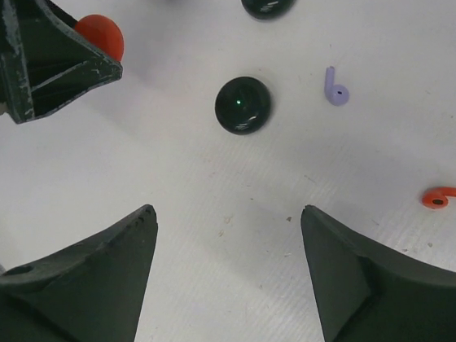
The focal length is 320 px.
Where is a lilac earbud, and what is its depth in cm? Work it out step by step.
Position in the image: (337, 94)
Edge pixels: (326, 75), (344, 105)
Apparent span = √((344 - 326)² + (105 - 75)²) = 35 px
Real span ≈ 2.8 cm
Depth = focal length · real span / apparent span = 320 · 2.8 / 35 = 25.6 cm
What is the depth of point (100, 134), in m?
0.331
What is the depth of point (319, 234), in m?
0.121
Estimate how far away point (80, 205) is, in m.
0.332
